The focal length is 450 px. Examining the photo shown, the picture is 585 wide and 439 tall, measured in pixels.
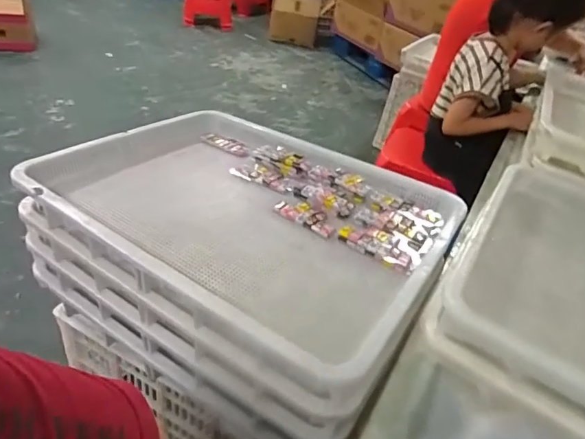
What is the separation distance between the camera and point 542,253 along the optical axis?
742 mm

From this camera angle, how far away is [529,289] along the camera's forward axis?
671 mm

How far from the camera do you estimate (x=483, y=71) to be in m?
1.30

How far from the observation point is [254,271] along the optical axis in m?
0.71

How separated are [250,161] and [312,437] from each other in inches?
22.72

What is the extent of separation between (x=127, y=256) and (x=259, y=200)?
0.30 m

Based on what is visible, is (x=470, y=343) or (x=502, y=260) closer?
(x=470, y=343)

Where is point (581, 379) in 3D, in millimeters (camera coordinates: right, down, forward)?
(316, 175, 486)

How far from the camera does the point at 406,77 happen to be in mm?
2587

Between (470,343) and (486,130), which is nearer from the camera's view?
(470,343)

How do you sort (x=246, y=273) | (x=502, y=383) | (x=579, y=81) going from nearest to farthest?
(x=502, y=383)
(x=246, y=273)
(x=579, y=81)

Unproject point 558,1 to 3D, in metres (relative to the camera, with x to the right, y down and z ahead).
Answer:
(0.733, -0.602, 1.234)

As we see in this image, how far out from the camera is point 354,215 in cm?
78.9

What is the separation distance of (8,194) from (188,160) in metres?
1.42

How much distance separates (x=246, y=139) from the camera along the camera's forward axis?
1.05m

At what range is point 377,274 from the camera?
2.275ft

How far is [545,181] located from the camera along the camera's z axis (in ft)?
2.83

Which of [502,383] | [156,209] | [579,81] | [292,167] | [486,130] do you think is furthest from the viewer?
[486,130]

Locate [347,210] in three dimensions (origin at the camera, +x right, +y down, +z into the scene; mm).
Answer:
(98, -16, 798)

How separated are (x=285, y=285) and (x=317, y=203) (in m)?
0.19

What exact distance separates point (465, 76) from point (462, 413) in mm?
1111

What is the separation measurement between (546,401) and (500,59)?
3.539ft
